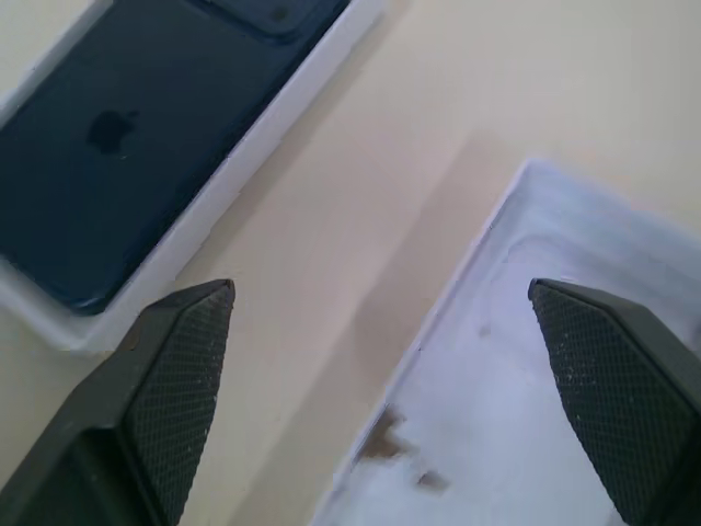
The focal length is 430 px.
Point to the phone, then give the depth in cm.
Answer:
(122,141), 16.2 cm

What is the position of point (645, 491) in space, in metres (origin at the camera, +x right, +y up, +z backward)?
(0.045, -0.034, -0.063)

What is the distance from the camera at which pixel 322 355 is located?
156 millimetres

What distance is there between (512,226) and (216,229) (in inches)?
4.47

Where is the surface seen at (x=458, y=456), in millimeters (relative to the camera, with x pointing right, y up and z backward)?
(38, -65, -143)

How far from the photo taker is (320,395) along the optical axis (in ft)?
0.498

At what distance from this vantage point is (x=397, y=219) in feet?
0.553

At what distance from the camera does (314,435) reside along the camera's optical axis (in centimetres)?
14.8

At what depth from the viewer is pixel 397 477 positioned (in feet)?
0.467

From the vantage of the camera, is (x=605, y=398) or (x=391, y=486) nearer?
(x=605, y=398)

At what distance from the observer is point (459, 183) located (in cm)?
17.0

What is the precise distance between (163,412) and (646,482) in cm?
7.3

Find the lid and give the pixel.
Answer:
[525, 416]

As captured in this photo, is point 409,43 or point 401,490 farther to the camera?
point 409,43

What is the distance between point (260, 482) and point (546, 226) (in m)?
0.135

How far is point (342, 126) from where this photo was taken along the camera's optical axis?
179mm

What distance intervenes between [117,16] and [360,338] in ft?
0.533

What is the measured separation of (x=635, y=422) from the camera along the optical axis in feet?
0.215

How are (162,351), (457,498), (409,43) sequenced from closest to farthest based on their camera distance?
(162,351)
(457,498)
(409,43)
